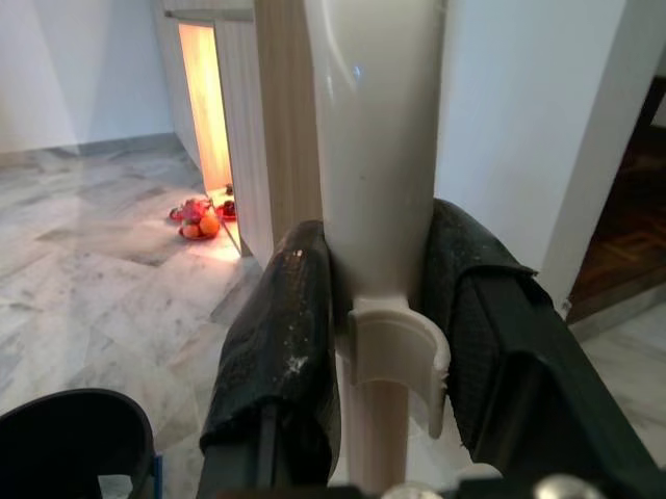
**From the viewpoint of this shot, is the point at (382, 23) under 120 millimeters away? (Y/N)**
Y

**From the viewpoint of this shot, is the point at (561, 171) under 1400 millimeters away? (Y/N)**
Y

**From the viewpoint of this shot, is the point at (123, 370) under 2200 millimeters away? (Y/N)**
Y

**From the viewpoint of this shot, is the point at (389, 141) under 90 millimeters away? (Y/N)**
Y

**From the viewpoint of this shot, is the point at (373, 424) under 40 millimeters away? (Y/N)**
N

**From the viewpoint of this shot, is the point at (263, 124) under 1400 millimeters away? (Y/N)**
Y

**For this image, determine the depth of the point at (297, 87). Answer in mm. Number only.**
918

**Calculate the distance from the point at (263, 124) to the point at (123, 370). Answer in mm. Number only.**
691

